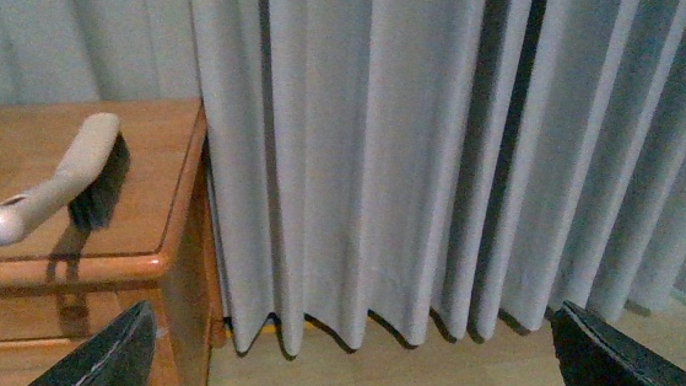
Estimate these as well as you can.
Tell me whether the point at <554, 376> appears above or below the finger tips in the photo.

below

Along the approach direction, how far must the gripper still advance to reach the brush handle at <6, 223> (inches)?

6.1 inches

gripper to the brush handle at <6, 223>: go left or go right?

left

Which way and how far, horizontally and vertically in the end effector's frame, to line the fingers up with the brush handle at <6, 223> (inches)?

left: 7.0 inches / down: 2.8 inches

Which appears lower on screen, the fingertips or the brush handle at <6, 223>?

the fingertips

